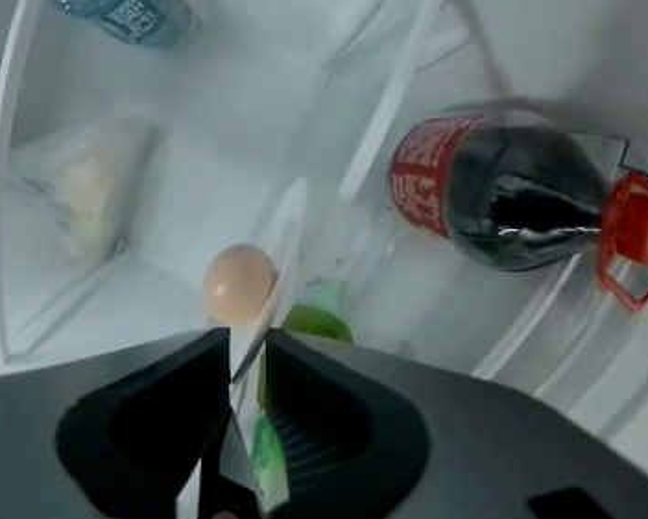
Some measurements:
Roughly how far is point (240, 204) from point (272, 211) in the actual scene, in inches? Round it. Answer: Best guess: 2 inches.
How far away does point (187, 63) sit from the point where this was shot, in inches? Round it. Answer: The camera is 11 inches from point (187, 63).
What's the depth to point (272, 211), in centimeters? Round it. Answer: Around 41 centimeters.
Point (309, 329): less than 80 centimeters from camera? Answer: yes
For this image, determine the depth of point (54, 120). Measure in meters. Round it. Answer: The camera is 0.27 meters from point (54, 120).
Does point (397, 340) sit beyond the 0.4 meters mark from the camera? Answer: yes
